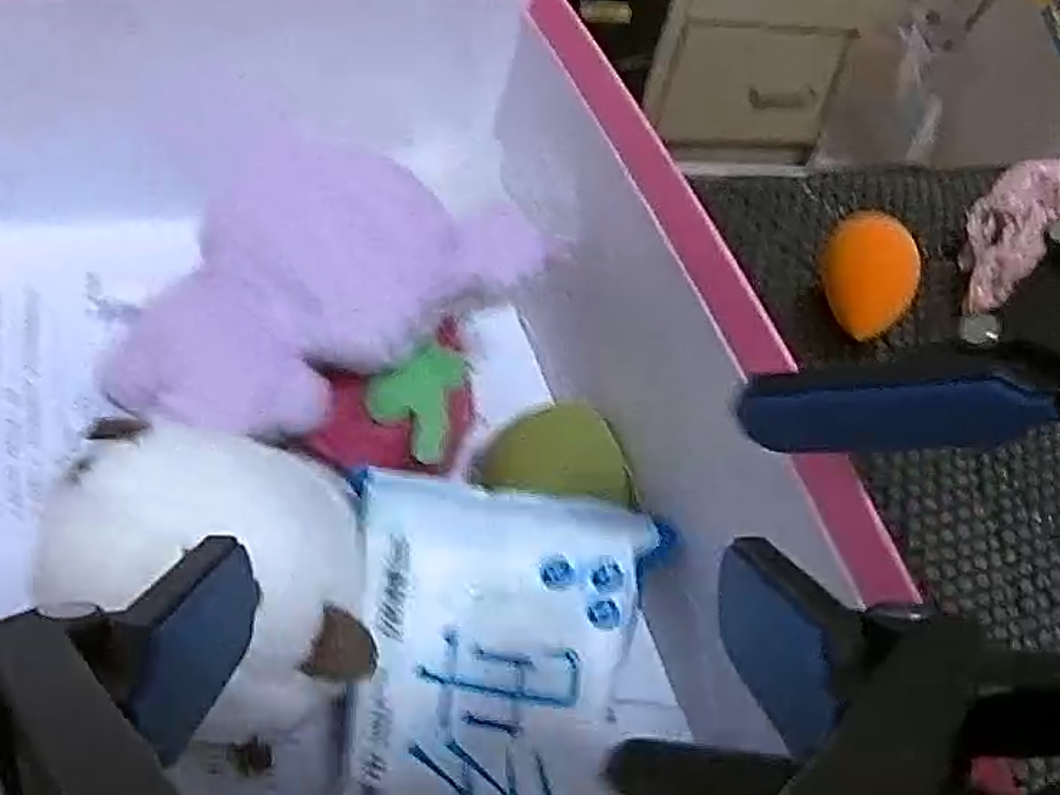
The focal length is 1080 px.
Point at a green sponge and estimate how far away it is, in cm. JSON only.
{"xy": [556, 449], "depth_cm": 29.6}
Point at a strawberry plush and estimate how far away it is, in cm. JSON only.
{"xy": [412, 406], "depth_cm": 30.0}
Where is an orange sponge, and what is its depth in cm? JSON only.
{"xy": [872, 272], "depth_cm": 40.2}
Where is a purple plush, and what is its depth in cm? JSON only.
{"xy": [319, 283], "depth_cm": 28.1}
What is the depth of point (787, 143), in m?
1.493
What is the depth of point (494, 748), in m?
0.240
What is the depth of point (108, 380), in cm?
28.1
